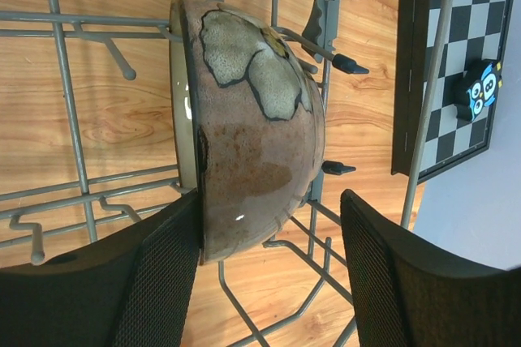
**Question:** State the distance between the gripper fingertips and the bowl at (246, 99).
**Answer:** ~0.045 meters

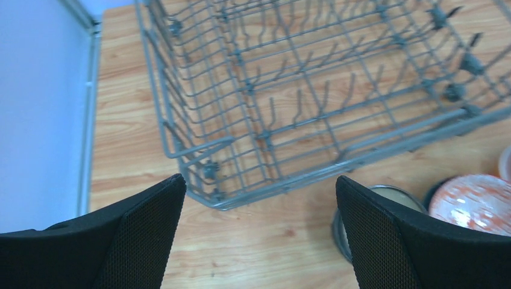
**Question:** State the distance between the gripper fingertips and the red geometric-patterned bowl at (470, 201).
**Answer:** ~0.374 meters

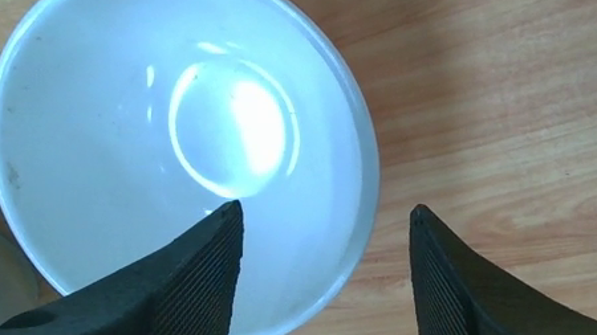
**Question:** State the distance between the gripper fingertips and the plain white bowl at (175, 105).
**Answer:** ~0.081 meters

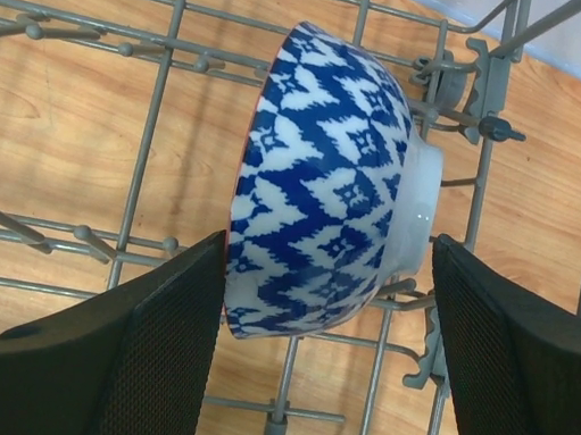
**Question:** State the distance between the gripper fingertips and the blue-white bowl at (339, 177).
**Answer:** ~0.029 meters

